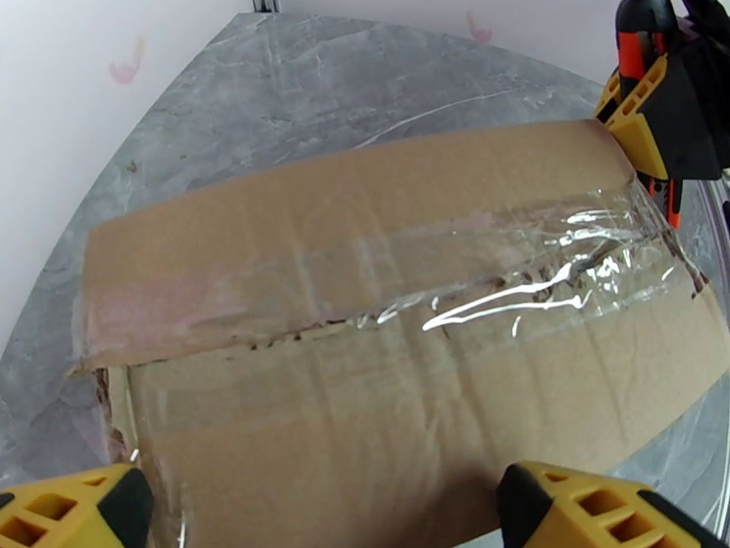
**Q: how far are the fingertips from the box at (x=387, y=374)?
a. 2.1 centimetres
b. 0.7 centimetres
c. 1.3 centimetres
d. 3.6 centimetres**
d

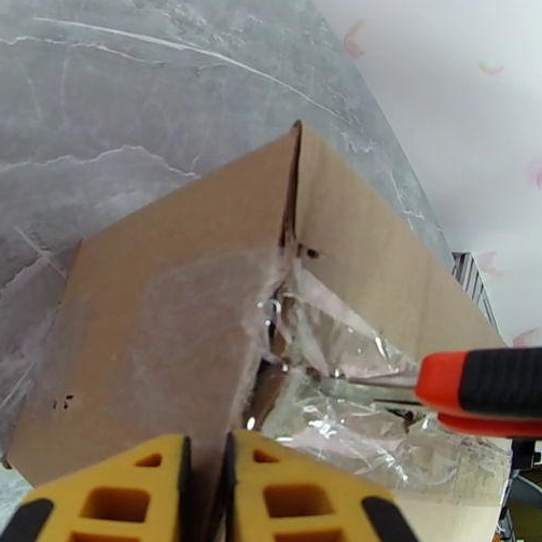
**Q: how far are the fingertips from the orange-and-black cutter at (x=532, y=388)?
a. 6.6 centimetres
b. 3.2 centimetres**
a

